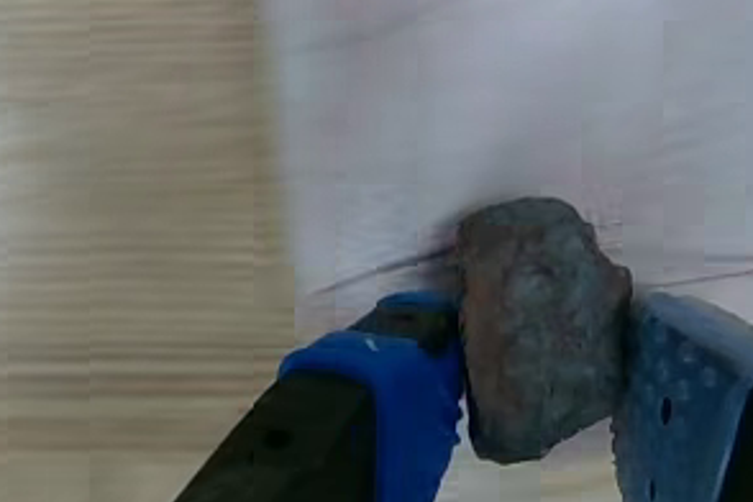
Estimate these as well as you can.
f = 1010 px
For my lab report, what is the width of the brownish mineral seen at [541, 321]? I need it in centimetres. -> 2.2 cm
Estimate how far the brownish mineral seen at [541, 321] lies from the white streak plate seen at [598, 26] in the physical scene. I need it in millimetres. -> 41 mm
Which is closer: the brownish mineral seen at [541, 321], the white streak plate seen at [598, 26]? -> the white streak plate
